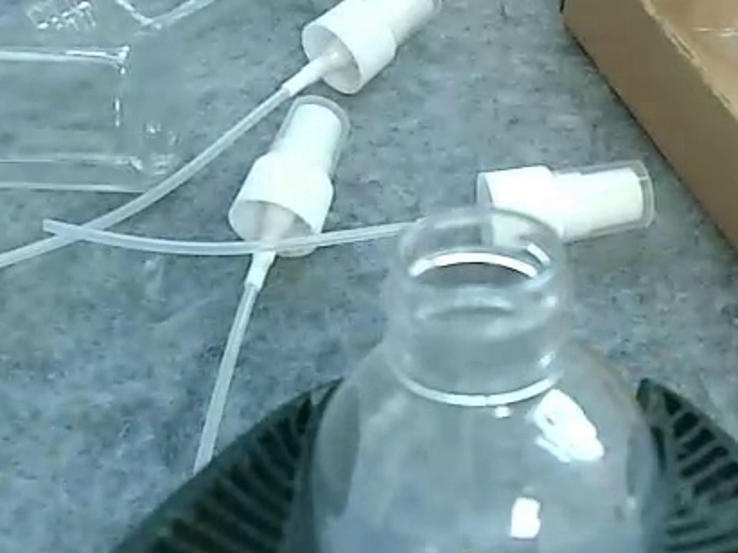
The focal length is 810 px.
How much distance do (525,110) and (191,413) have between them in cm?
12.4

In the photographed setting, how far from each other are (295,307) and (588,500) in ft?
0.387

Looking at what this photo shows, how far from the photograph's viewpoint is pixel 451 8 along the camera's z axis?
0.845 feet

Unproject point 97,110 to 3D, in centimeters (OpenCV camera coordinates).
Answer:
(-8.0, -5.0, 24.9)

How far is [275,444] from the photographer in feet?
0.373

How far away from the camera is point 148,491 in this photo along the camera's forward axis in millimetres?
187

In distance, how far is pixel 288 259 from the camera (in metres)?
0.214

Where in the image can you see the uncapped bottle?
(471,302)

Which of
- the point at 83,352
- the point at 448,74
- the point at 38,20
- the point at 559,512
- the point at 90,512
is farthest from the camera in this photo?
the point at 38,20

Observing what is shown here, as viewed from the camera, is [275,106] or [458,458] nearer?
[458,458]

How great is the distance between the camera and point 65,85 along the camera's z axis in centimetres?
25.6

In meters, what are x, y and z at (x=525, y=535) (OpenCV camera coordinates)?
(0.019, 0.032, 0.100)

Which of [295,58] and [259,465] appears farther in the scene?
[295,58]

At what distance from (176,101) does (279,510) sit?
0.568 feet

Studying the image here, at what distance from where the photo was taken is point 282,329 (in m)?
0.204

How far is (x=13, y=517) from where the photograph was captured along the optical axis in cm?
18.8

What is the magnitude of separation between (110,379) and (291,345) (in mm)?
43

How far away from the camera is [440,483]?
0.103 meters
